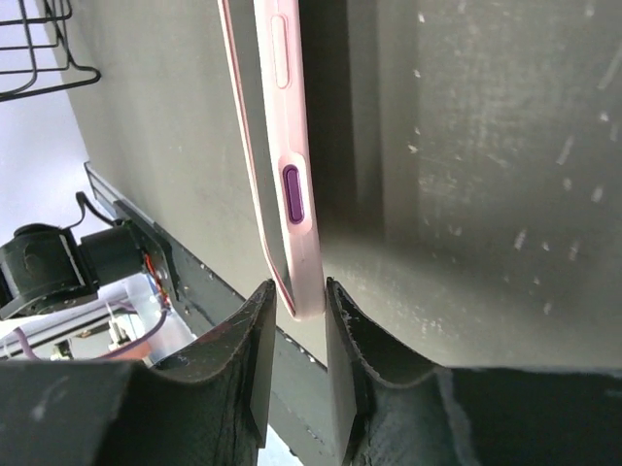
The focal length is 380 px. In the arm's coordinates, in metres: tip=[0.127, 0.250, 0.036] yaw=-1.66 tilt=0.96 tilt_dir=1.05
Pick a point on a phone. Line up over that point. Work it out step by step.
Phone: at (277, 23)
Where the gripper would land: (301, 287)
Gap right in the picture ~ -0.012 m
Gap up in the picture ~ 0.090 m
Picture right, in the arm's axes = (cos(yaw), sin(yaw)) = (cos(-1.66), sin(-1.66)) = (-0.089, -0.996)
Picture up, in the arm's axes = (-sin(yaw), cos(yaw)) = (0.996, -0.089)
Move = gap right * picture right + gap up * picture up = -0.012 * (-0.089, -0.996) + 0.090 * (0.996, -0.089) = (0.091, 0.004) m
Goal = tip + move = (0.127, 0.250) + (0.091, 0.004) = (0.218, 0.254) m
Distance to move = sqrt(0.091**2 + 0.004**2) = 0.091 m
Lined up to begin with (within 0.02 m)? 0.091 >= 0.02, so no
